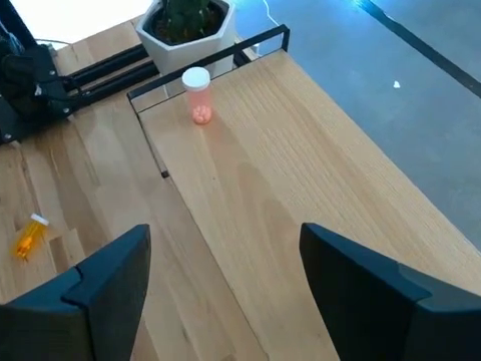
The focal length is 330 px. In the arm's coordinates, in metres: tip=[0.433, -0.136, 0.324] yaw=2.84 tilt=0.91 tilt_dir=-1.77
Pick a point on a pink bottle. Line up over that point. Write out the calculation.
Pink bottle: pixel (197, 95)
Spot straight below the gripper: (242, 337)
Gap right in the image ≈ -0.030 m
Gap up in the image ≈ 0.198 m
Image right, in the arm's axes = (cos(yaw), sin(yaw)) = (cos(2.84), sin(2.84)) = (-0.955, 0.297)
Image up, in the arm's axes = (-sin(yaw), cos(yaw)) = (-0.297, -0.955)
Move = gap right · image right + gap up · image up = -0.030 · (-0.955, 0.297) + 0.198 · (-0.297, -0.955) = (-0.030, -0.198) m
Target = tip + move = (0.433, -0.136) + (-0.030, -0.198) = (0.403, -0.334) m
Distance to move = √((-0.030)² + (-0.198)²) = 0.200 m
Lined up already (within 0.02 m)? 0.200 ≥ 0.02, so no
